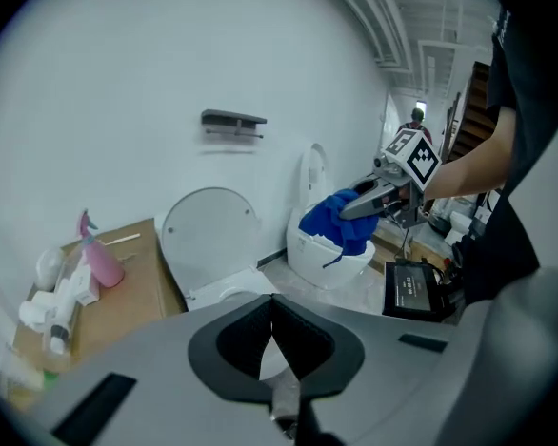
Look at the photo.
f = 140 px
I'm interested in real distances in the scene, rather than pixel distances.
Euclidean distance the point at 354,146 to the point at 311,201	1129 millimeters.
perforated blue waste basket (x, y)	Not visible.
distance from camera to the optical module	No optical module in this image.
